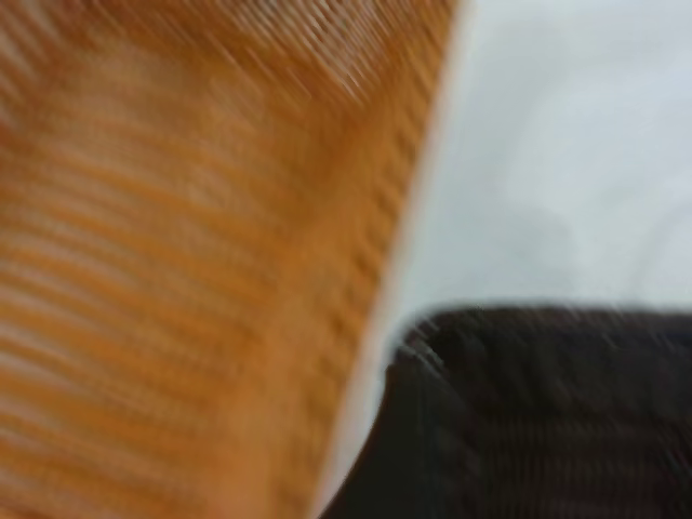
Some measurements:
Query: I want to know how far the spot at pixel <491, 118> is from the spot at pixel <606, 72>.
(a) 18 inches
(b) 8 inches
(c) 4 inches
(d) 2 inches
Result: c
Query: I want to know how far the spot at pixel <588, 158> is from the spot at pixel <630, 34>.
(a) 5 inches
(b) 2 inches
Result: a
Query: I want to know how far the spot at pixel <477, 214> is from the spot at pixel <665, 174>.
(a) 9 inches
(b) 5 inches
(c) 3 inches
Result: b
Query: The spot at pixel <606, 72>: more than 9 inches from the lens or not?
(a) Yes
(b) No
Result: a
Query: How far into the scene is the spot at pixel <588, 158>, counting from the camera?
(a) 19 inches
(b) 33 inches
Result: a
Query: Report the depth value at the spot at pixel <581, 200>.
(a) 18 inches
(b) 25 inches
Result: a
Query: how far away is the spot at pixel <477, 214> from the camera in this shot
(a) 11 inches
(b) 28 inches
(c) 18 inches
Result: c
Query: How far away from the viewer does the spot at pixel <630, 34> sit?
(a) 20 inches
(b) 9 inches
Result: a
